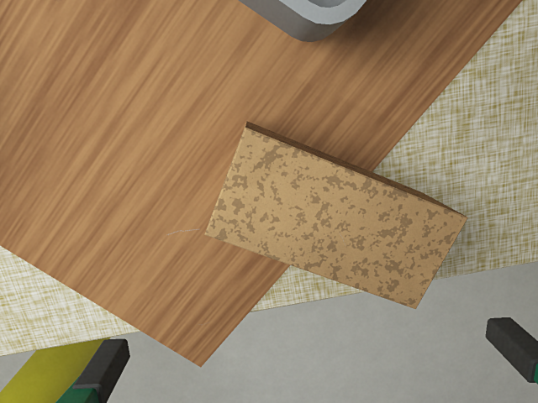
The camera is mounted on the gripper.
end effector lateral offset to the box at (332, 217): 0.8 in to the right
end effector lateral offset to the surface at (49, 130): 5.4 in to the left
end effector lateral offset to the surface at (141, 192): 3.5 in to the left
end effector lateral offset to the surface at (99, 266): 4.7 in to the left
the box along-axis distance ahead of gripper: 3.0 in
